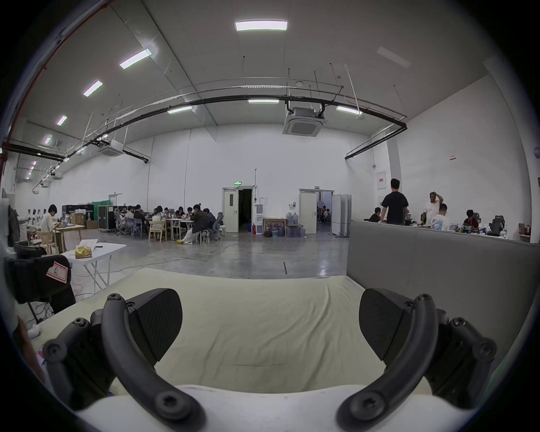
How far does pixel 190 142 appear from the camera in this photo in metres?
6.970

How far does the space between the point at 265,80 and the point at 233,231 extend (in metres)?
6.278

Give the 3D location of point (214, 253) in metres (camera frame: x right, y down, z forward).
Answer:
(-1.374, 0.920, 3.767)

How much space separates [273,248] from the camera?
4.481 m

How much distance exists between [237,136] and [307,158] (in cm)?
354.3

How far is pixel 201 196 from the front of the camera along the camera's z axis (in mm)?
7087

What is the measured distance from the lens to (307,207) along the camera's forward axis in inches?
285.92

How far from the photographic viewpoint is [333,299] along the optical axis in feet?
2.976

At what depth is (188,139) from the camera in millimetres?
6957

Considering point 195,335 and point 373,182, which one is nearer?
point 195,335

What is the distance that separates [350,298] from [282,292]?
468 mm

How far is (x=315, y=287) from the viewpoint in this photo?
3.632 feet

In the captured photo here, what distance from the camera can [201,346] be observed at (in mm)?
490

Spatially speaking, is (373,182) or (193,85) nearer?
(193,85)

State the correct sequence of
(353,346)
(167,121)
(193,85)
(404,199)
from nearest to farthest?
(353,346) < (404,199) < (193,85) < (167,121)

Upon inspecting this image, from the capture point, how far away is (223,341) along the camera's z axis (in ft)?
1.791

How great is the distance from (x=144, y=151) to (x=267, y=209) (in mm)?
7731

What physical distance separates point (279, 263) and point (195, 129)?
7772 mm

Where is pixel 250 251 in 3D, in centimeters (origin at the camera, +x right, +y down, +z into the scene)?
(-50.8, 93.3, 414.5)

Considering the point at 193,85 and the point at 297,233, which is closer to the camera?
the point at 193,85

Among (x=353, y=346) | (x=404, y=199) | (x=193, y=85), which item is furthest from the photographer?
(x=193, y=85)

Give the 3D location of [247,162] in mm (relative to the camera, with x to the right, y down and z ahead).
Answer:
(-1027, -2497, 7149)

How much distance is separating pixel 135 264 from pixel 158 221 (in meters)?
2.483
